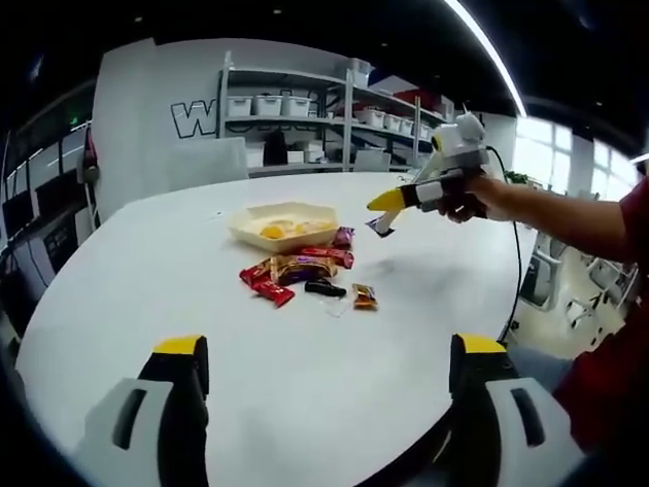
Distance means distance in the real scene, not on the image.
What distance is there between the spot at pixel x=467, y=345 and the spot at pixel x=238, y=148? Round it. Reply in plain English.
The spot at pixel x=467, y=345 and the spot at pixel x=238, y=148 sit about 1.28 m from each other.

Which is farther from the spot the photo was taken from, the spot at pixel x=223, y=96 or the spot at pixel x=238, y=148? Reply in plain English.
Of the pair the spot at pixel x=223, y=96 and the spot at pixel x=238, y=148, the one farther out is the spot at pixel x=223, y=96.

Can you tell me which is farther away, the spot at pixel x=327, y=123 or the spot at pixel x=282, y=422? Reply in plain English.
Of the spot at pixel x=327, y=123 and the spot at pixel x=282, y=422, the one with the larger depth is the spot at pixel x=327, y=123.

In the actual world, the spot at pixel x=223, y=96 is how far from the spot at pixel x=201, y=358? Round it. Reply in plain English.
Straight-line distance, the spot at pixel x=223, y=96 to the spot at pixel x=201, y=358: 2.24 m.

